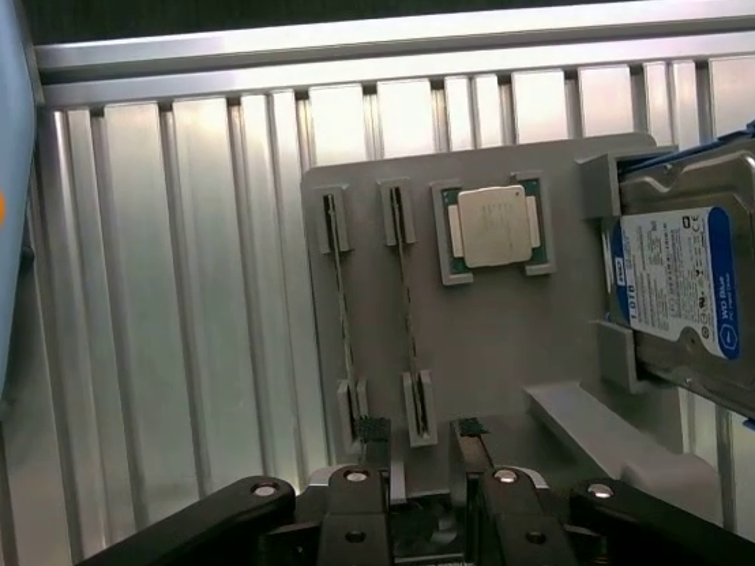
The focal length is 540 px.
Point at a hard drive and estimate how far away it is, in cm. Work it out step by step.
Location: (718, 255)
Edge pixels: (712, 148), (731, 408)
Size in the image = sqrt((731 - 712)^2 + (408 - 148)^2) = 261 px
Physical size: about 10.0 cm
Distance = focal length * physical size / size in the image = 540 * 10.0 / 261 = 20.7 cm
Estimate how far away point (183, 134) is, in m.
0.31
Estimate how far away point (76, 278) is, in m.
0.31
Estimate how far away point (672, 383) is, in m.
0.25
